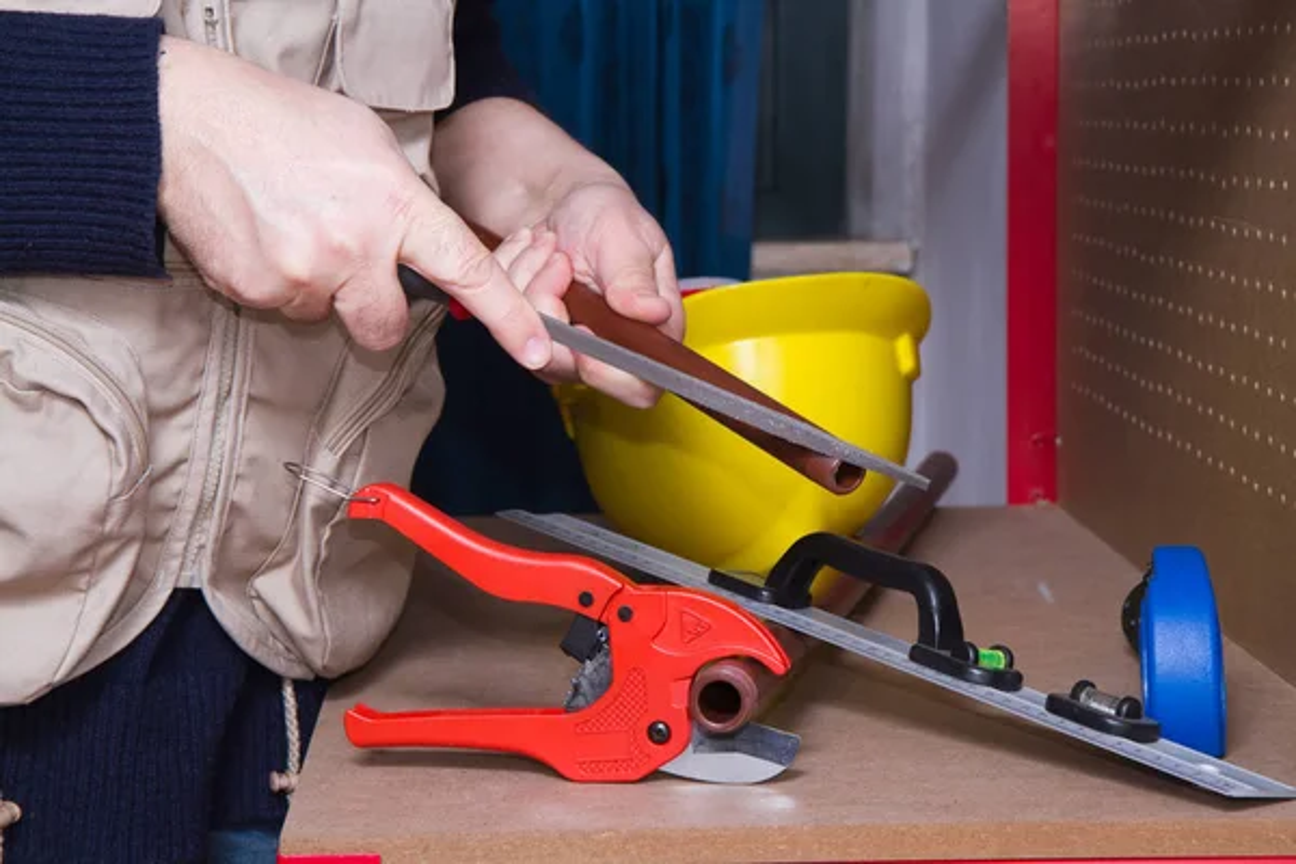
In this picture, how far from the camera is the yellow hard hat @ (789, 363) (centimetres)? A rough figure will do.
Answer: Measured from the camera, the yellow hard hat @ (789, 363) is 132 cm away.
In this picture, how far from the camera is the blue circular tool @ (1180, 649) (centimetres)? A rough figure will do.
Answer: Measured from the camera, the blue circular tool @ (1180, 649) is 113 cm away.
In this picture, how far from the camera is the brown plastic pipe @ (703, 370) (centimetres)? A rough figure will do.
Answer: Measured from the camera, the brown plastic pipe @ (703, 370) is 110 cm away.
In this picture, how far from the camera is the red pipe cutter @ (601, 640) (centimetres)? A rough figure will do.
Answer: Measured from the camera, the red pipe cutter @ (601, 640) is 113 cm away.
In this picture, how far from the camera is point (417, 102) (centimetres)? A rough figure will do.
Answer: Measured from the camera, point (417, 102) is 124 cm away.
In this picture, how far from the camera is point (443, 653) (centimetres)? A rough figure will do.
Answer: Measured from the camera, point (443, 653) is 131 cm away.
